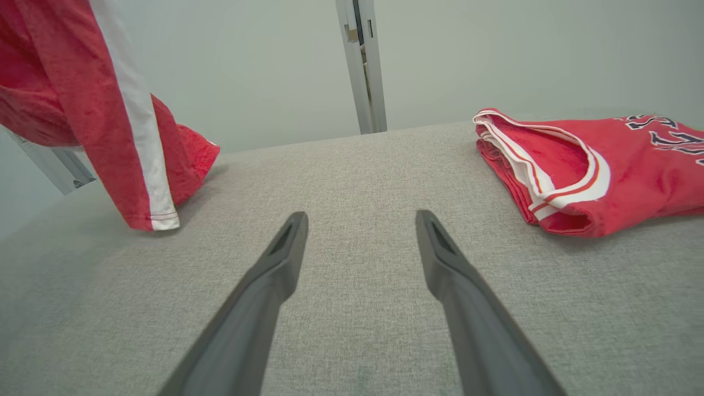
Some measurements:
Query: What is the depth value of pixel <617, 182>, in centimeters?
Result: 20.8 cm
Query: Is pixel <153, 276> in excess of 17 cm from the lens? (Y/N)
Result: Y
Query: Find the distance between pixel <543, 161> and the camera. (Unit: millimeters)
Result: 253 mm
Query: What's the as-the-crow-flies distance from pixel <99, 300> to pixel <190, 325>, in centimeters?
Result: 11.7 cm
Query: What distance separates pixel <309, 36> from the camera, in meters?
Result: 0.629 m
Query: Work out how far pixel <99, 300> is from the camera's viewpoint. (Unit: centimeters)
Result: 24.3 cm
